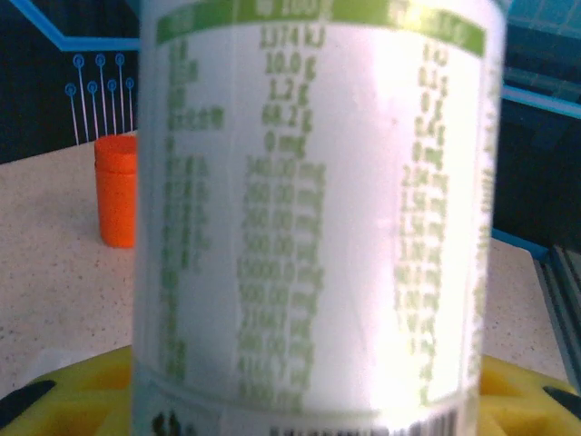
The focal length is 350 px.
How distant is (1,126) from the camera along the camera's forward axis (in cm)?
45.1

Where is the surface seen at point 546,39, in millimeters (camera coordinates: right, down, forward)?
(360, -250, 491)

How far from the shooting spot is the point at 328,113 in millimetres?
43

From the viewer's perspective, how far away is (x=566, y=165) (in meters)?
0.539

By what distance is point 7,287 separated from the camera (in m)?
0.304

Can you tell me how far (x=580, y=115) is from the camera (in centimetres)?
50.9

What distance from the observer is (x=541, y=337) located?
1.267 feet

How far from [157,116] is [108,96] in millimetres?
623

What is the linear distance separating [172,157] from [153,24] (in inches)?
0.80

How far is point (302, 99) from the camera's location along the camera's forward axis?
0.043 metres

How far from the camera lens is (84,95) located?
1.765 feet

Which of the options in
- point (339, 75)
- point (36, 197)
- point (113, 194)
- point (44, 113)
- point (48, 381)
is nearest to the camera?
point (339, 75)

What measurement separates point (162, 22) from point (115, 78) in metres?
0.624

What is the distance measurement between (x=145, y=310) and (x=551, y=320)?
1.759 feet

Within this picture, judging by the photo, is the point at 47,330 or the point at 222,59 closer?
the point at 222,59

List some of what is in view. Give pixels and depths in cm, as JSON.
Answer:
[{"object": "white bottle", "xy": [317, 210], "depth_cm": 4.4}, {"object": "orange bottle", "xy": [115, 191], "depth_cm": 34.0}]

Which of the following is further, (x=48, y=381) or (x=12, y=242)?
(x=12, y=242)

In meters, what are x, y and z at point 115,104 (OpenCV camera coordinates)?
(-0.296, -0.192, 0.593)
